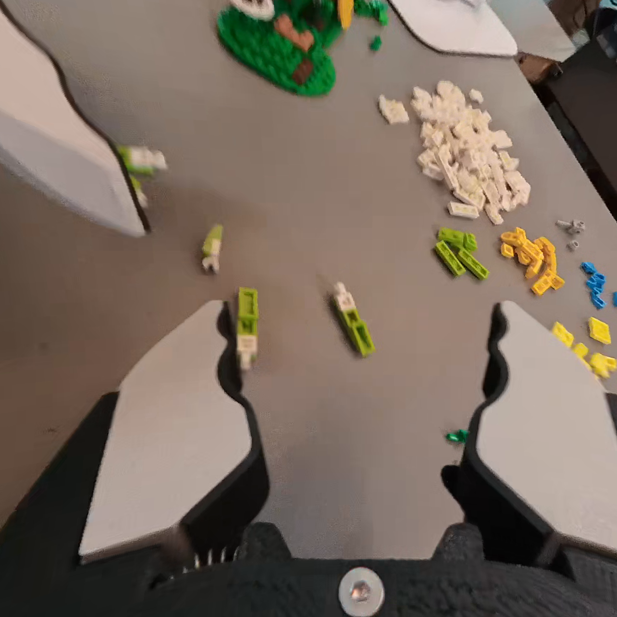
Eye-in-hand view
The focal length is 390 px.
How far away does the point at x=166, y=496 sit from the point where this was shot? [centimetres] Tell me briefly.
About 7 cm.
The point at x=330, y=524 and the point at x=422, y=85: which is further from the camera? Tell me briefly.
Looks like the point at x=422, y=85.
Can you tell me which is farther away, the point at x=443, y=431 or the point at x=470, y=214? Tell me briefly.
The point at x=470, y=214, I'd say.
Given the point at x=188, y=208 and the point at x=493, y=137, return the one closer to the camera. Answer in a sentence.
That's the point at x=188, y=208.
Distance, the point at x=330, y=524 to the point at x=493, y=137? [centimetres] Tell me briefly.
Just about 32 cm.
